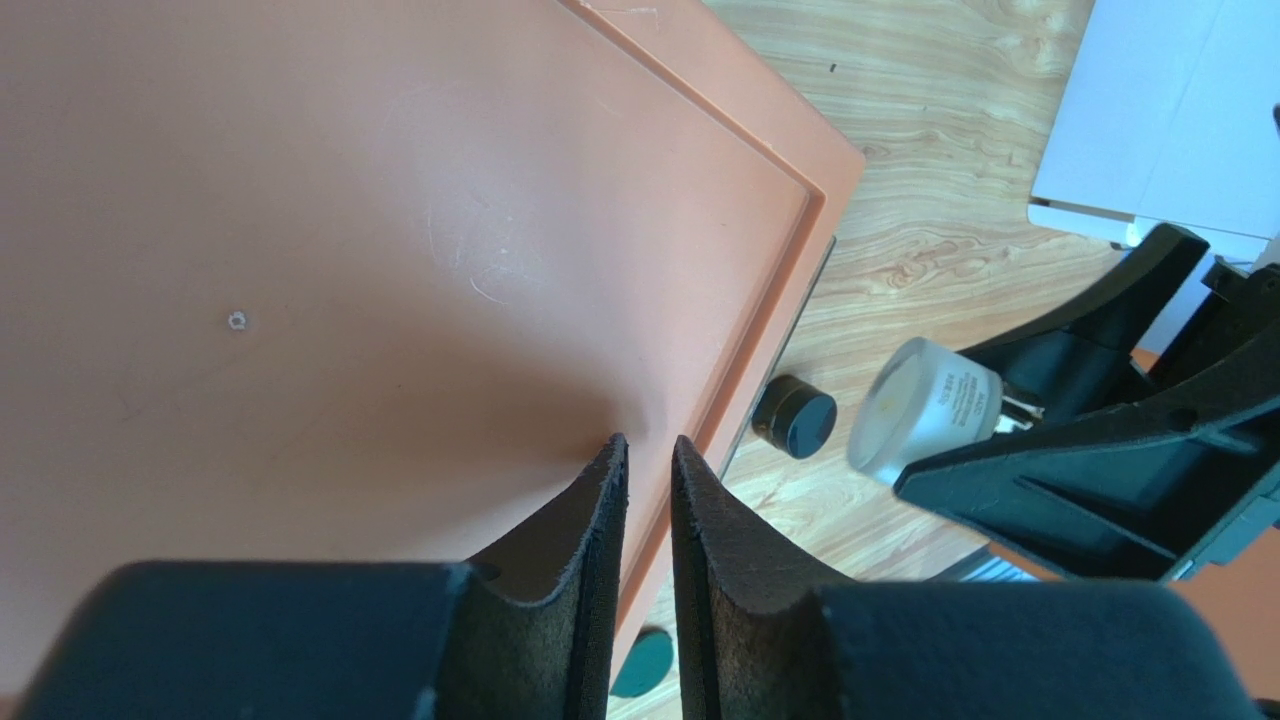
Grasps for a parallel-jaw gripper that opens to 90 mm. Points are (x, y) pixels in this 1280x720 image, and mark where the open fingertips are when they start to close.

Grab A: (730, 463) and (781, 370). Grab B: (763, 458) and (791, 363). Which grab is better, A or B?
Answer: B

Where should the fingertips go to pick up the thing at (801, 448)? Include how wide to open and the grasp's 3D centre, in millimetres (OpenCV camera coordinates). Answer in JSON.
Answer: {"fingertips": [[760, 455], [812, 367]], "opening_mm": 66, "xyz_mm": [89, 29, 423]}

